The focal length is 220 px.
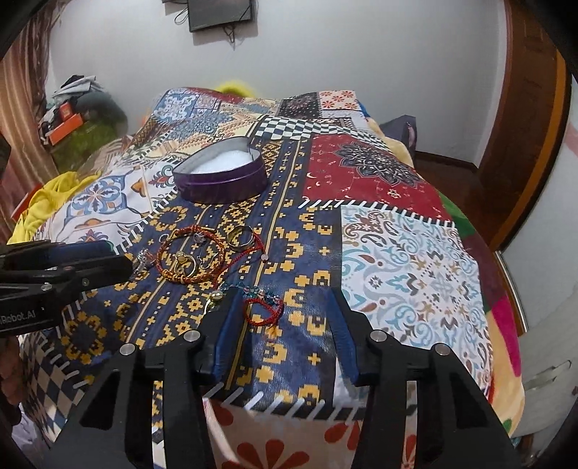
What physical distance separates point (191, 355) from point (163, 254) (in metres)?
0.126

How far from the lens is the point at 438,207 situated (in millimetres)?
191

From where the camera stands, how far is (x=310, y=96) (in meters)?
0.650

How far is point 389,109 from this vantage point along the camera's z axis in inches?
48.11

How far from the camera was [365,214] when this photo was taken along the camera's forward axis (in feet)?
0.566

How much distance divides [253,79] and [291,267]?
4.740 ft

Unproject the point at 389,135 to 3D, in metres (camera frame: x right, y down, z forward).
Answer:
(0.672, -0.643, 1.169)

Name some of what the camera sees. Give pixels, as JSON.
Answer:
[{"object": "small red bracelet", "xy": [262, 310]}]

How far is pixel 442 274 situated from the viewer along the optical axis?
128 mm

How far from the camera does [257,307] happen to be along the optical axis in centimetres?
12.8

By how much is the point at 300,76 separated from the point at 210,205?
1348 millimetres

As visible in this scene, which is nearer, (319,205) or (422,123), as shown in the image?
(319,205)

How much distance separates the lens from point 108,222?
0.179m

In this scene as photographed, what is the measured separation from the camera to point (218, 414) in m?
0.080

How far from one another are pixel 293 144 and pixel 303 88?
4.030 ft

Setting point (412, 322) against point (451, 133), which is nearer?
point (412, 322)

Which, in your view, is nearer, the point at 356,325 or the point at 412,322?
the point at 356,325

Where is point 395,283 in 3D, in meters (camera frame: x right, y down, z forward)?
(0.071, 0.028, 0.126)
